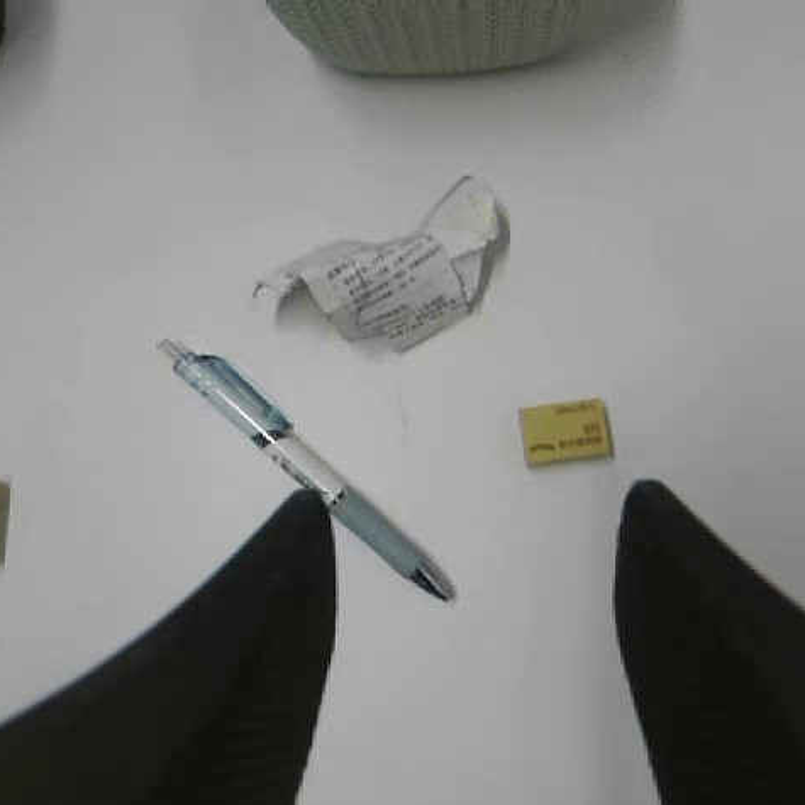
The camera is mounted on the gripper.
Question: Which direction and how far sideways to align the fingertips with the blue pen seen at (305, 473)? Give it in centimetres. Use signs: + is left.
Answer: +6

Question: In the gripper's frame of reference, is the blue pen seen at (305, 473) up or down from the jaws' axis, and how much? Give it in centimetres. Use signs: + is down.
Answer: +9

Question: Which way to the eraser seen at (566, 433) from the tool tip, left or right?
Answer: right

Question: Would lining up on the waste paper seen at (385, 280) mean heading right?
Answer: no

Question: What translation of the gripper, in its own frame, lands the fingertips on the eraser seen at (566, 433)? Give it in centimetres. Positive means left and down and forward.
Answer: [-4, +7, +17]

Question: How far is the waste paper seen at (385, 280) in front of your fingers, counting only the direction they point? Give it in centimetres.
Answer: 18

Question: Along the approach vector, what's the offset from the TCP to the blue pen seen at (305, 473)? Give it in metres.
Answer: 0.17

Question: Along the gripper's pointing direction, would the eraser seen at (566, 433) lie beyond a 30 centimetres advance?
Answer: no

